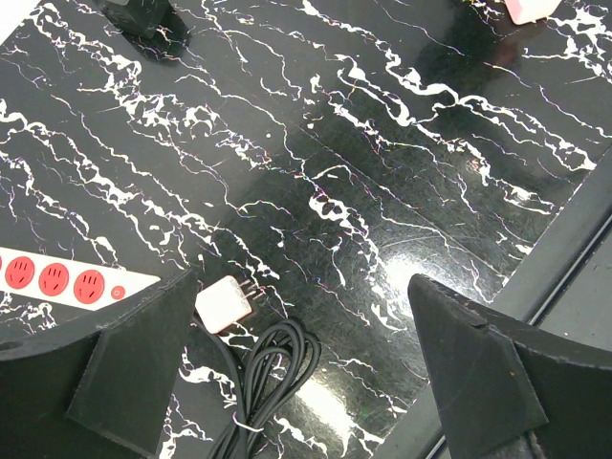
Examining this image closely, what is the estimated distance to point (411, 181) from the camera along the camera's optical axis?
384 millimetres

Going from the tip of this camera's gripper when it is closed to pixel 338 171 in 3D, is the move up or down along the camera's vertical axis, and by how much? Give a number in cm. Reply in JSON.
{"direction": "up", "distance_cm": 8.5}

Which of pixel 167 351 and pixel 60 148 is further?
pixel 60 148

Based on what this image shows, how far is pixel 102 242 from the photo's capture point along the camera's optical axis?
430 mm

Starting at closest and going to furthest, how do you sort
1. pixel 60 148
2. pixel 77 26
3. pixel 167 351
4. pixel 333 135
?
pixel 167 351 < pixel 333 135 < pixel 60 148 < pixel 77 26

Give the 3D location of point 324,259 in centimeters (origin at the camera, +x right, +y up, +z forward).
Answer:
(1.8, -2.7, 38.3)

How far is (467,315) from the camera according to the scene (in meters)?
0.099

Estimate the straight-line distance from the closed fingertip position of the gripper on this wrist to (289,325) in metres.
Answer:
0.223

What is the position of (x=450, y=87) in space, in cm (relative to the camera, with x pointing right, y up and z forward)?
(15.4, 15.6, 39.7)

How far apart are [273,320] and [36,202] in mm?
335

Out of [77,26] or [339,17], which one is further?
[77,26]

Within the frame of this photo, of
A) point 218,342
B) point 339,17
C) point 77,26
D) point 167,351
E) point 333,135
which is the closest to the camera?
point 167,351

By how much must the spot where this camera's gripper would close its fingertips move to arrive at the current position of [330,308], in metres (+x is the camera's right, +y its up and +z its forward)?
(0.025, -0.056, 0.223)

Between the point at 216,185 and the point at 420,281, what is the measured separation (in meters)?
0.324

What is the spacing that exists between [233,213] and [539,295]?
1.036ft

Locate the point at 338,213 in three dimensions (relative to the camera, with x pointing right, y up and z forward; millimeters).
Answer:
(33, 20, 390)

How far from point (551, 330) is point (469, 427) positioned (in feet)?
0.989

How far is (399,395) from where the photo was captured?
13.62 inches

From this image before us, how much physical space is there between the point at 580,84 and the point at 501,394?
42.1 centimetres

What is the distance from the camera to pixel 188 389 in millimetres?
379

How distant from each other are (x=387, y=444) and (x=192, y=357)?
0.209 meters

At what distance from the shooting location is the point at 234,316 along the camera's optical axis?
0.362 metres

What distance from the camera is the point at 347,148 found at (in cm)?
40.3

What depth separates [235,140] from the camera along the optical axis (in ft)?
1.402

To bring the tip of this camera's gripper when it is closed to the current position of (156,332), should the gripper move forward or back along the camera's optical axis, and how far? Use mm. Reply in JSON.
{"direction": "back", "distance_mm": 39}

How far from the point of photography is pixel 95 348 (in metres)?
0.078

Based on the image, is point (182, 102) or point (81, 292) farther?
point (182, 102)
